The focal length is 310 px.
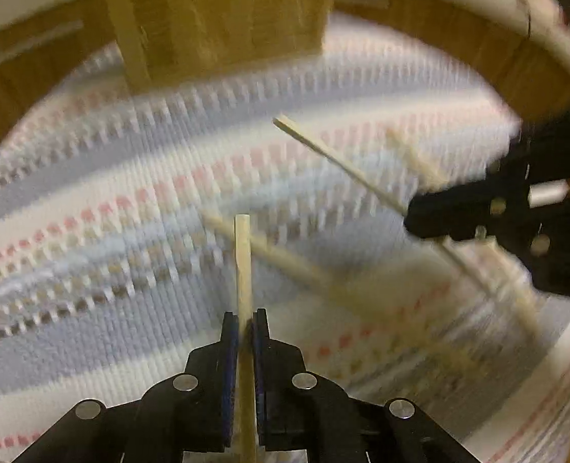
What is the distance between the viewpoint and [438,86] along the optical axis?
0.288 m

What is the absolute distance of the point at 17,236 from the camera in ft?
0.509

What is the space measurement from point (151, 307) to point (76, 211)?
0.086m

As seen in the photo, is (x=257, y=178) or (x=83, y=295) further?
(x=257, y=178)

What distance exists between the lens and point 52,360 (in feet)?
0.414

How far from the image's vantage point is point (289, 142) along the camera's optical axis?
0.705 ft

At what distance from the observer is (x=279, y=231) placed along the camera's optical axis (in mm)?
182

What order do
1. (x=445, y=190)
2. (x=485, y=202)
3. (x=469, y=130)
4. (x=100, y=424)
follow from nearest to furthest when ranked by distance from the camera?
(x=100, y=424), (x=485, y=202), (x=445, y=190), (x=469, y=130)

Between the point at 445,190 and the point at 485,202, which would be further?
the point at 445,190

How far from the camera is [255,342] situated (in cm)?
9.9

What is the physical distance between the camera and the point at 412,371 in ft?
0.504

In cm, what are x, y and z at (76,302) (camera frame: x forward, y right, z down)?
(14.5, -11.7, 4.0)

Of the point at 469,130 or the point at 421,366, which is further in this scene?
the point at 469,130

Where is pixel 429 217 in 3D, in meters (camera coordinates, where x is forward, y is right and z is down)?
(0.134, 0.067, -0.007)

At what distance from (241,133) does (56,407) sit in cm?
21.3

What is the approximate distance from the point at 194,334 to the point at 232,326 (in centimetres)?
5.2

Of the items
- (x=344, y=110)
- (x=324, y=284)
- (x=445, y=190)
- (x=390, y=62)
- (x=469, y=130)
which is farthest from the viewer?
(x=390, y=62)

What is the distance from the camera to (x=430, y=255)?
0.189 meters

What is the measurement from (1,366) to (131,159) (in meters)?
0.165

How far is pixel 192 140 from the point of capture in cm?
20.7

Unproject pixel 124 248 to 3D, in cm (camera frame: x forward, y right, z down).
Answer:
(16.4, -9.3, 0.9)

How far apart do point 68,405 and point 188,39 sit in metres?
0.256

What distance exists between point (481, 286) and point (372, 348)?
0.318 feet
